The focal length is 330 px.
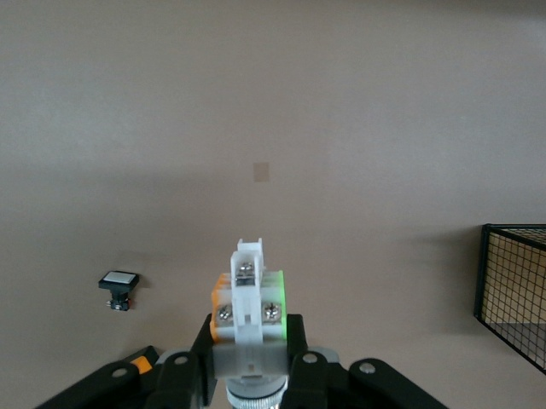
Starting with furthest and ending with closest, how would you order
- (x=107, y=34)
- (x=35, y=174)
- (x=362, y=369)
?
(x=35, y=174)
(x=107, y=34)
(x=362, y=369)

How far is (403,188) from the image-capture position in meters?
0.506

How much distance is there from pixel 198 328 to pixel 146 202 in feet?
0.735

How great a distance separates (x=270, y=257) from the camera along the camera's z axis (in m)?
0.525

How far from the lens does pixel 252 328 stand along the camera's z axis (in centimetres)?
12.8

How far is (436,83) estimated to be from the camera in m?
0.480

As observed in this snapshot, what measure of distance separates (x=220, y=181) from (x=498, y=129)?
42.5 centimetres

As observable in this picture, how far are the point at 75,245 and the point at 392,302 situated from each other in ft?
1.706

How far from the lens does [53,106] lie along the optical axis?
0.493 meters

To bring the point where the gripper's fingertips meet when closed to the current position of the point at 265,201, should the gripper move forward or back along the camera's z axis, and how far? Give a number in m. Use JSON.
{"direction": "forward", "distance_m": 0.347}

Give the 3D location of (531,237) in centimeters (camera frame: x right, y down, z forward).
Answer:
(37.1, 4.2, 47.6)

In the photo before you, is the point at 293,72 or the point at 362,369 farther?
the point at 293,72

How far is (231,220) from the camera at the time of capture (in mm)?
517

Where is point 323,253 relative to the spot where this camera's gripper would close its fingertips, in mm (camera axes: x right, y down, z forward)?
(86, 9, 359)

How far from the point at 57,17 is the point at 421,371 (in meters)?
0.789

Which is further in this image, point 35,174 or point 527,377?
point 527,377

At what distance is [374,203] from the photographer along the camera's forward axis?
50.9 cm

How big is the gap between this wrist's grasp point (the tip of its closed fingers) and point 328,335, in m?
0.420

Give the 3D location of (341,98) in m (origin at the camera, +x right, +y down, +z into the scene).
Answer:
(0.097, -0.162, 0.485)

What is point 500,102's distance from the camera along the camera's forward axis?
48.3 centimetres

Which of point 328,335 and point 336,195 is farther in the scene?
point 328,335

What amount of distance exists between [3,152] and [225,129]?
0.345 meters

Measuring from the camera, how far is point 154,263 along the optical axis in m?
0.530

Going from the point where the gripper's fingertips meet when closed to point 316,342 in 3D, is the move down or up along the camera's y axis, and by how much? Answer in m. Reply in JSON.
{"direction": "down", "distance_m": 0.162}

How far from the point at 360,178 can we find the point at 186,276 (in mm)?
316

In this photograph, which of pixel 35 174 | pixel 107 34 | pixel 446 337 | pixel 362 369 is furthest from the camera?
pixel 446 337

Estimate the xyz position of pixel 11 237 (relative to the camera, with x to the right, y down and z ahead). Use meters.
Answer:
(-0.424, 0.047, 0.526)
